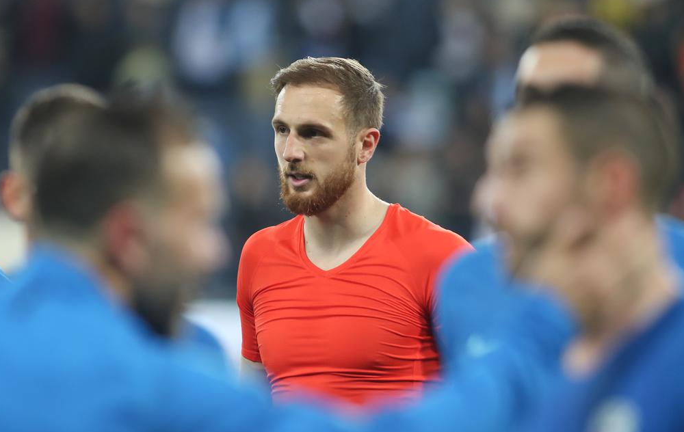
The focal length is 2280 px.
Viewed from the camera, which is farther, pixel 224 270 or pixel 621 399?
pixel 224 270

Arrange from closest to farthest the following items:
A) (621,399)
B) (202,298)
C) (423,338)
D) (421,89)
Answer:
1. (621,399)
2. (423,338)
3. (202,298)
4. (421,89)

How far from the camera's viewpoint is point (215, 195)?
212 inches

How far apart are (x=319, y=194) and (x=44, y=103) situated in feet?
8.84

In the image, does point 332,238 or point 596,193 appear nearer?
point 596,193

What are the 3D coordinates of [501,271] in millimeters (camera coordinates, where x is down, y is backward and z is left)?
(178, -7349, -514)

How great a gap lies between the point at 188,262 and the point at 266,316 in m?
4.81

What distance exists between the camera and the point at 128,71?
99.0 feet

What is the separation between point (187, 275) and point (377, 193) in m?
21.8

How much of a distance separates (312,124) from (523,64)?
2.47m

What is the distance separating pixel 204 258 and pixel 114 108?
0.42 metres

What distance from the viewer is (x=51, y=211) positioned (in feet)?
16.6

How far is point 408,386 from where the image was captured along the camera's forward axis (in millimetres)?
9331

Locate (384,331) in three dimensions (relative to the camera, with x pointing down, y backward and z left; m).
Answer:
(0.48, -9.36, -0.17)

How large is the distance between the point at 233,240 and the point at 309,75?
1731 cm

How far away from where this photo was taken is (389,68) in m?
30.4

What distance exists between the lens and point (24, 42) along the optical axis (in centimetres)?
3146

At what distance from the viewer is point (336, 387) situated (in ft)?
30.8

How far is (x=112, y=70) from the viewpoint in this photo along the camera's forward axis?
30244mm

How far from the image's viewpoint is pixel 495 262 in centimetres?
749

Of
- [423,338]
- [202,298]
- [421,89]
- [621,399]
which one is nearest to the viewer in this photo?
[621,399]

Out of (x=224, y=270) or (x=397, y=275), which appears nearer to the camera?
(x=397, y=275)

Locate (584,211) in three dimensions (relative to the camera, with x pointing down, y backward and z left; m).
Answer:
(-0.01, -4.83, -0.52)
